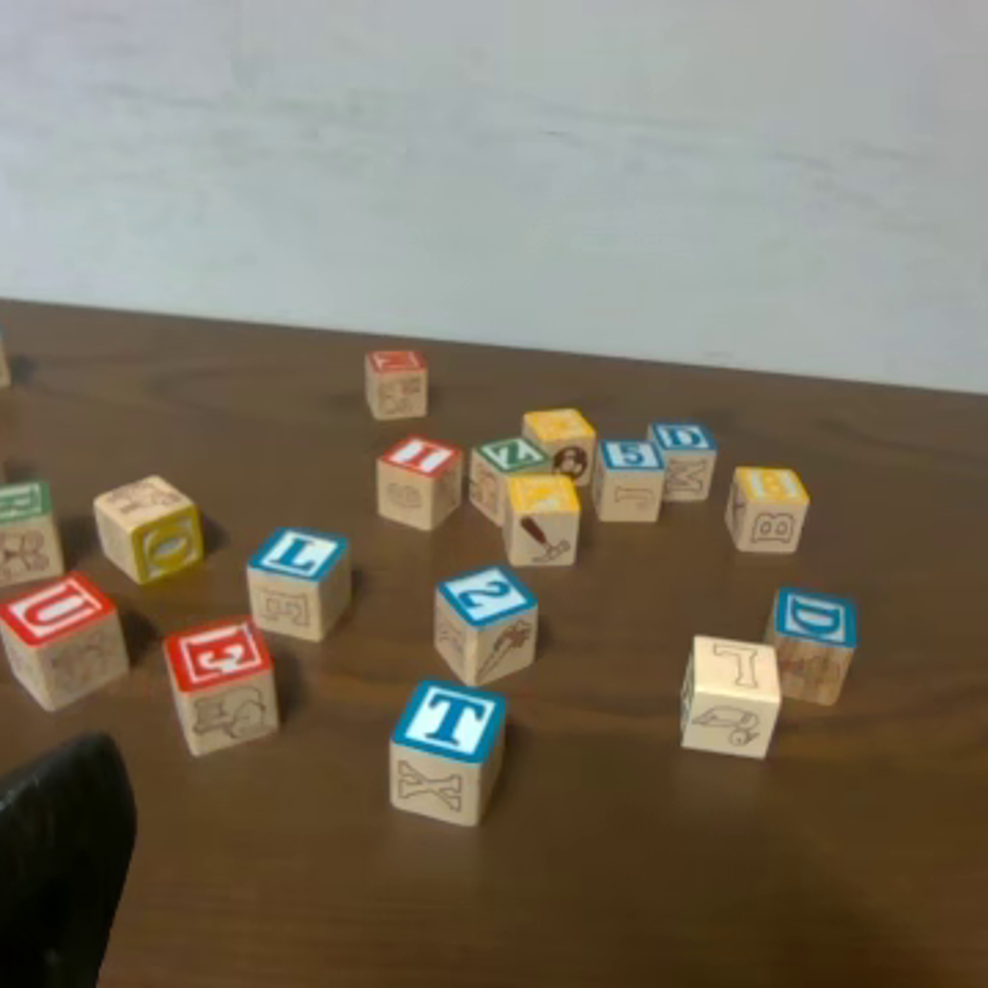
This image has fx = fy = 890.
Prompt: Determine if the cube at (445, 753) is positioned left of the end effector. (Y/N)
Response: Y

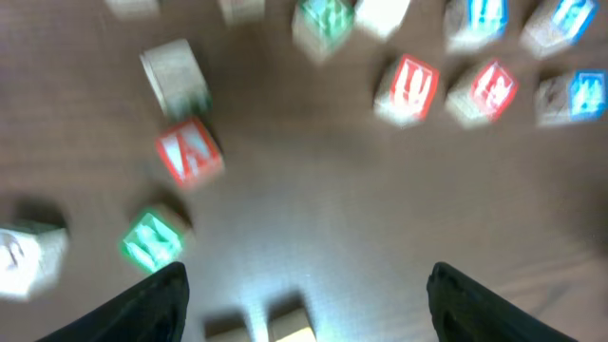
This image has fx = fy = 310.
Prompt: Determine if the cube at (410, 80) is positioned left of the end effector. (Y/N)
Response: N

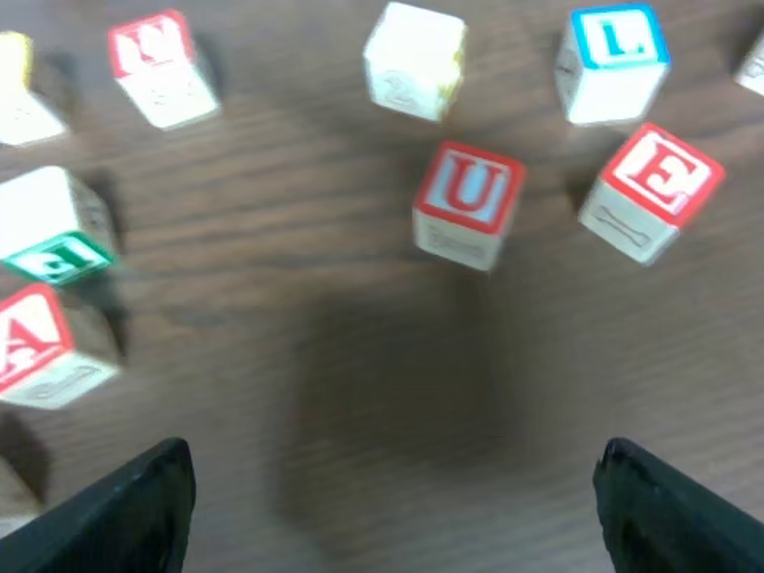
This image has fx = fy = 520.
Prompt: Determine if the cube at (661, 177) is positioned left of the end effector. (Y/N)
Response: N

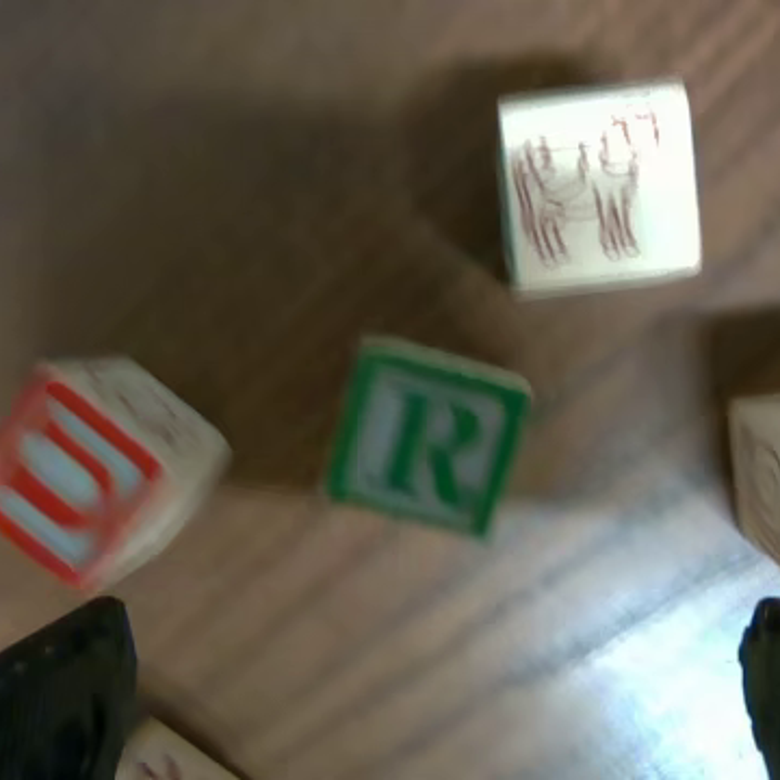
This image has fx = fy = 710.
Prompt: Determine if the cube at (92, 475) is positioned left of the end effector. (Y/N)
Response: Y

